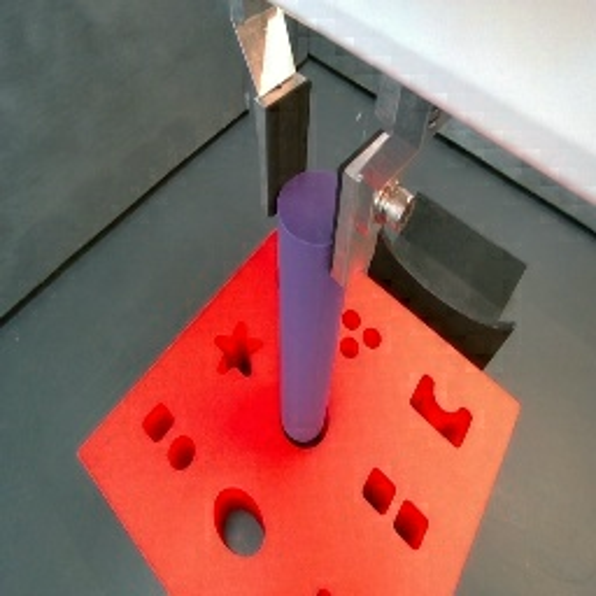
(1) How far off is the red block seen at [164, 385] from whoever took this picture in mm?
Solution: The depth is 269 millimeters.
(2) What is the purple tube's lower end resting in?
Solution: Its lower end is in a round hole in the red board.
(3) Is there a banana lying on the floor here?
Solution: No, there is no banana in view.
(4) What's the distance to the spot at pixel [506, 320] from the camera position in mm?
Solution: 363 millimeters.
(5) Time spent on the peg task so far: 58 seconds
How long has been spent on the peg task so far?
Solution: 58 seconds
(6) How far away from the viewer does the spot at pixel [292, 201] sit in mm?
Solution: Depth: 153 millimeters.
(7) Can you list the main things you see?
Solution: Purple tube, red board with shaped holes, metal gripper fingers, dark curved piece
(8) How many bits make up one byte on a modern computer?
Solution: Eight bits
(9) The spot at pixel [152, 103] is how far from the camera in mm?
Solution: Looks like 415 millimeters.
